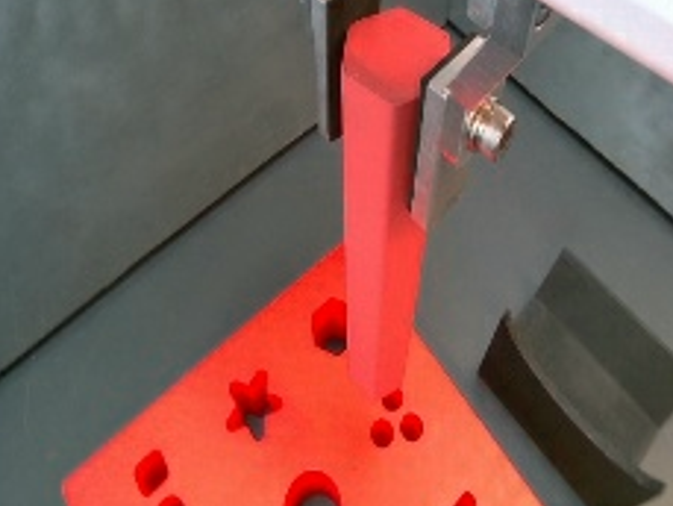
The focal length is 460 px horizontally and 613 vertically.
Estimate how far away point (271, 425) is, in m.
0.303
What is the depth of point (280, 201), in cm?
44.5
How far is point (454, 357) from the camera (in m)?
0.380
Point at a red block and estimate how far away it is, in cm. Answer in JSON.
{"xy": [386, 57], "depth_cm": 13.2}
